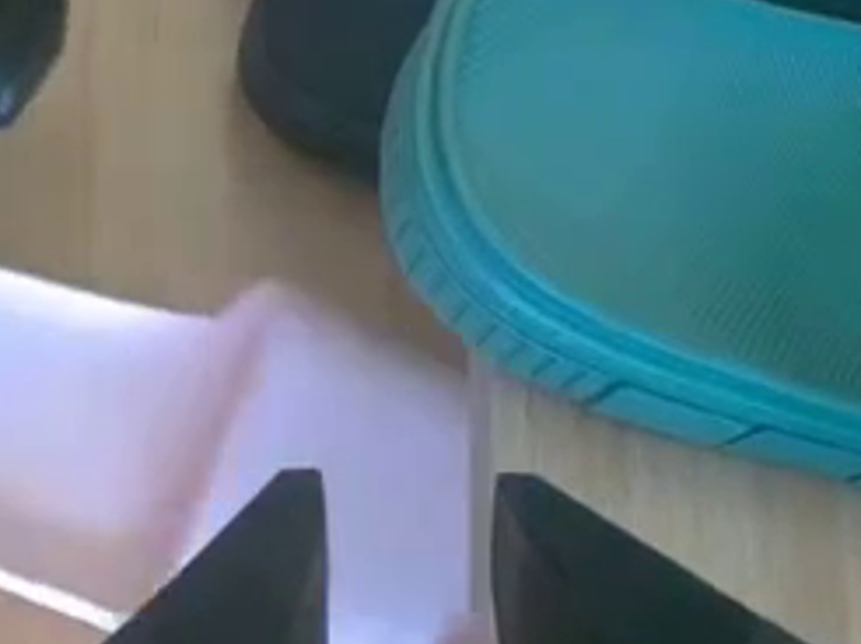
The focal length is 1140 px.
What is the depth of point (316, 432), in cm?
34.7
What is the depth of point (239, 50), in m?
0.39
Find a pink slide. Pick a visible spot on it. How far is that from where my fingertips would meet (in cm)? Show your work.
Where the fingertips would meet: at (429, 540), depth ≈ 10.9 cm
Pink slide: at (22, 428), depth ≈ 32.8 cm
Forward = object depth - fingertip depth = 32.8 - 10.9 = 21.9 cm
Right of the fingertips ≈ -9.6 cm
Down from the fingertips ≈ 0.5 cm
Straight-line distance = √(forward² + right² + down²) = √(21.9² + (-9.6)² + 0.5²) = 23.9 cm
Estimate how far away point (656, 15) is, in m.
0.20
